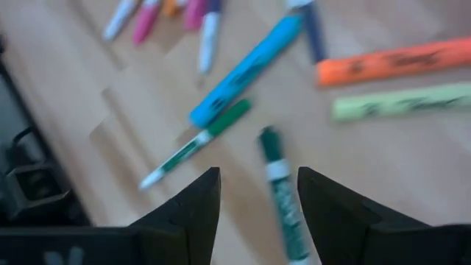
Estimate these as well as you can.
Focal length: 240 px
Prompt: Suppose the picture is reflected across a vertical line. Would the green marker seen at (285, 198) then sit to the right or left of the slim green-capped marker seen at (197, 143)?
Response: Left

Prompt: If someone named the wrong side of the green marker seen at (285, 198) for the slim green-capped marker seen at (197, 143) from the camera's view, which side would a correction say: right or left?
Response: Left

